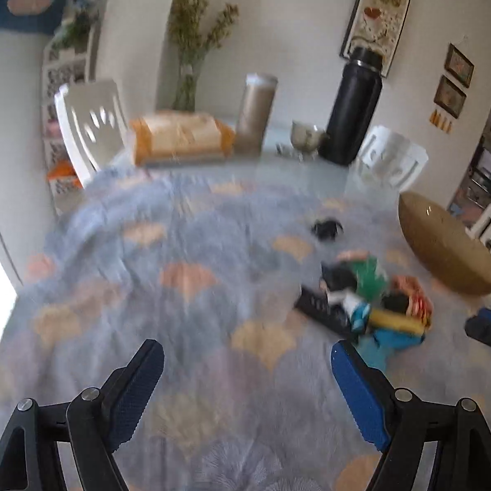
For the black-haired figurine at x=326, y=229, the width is 3.4 centimetres.
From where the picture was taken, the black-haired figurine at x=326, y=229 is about 31.3 centimetres away.
